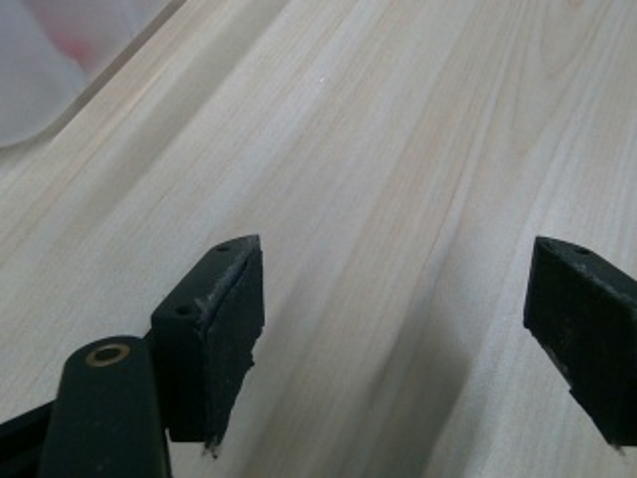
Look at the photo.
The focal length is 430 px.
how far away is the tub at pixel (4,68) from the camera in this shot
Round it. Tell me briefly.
Around 11 cm.
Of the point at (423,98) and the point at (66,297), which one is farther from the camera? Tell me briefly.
The point at (423,98) is the farther one.
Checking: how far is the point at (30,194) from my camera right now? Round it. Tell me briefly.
Approximately 13 cm.
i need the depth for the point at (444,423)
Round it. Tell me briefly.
About 11 cm from the camera.
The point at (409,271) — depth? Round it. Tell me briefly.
Looks like 13 cm.
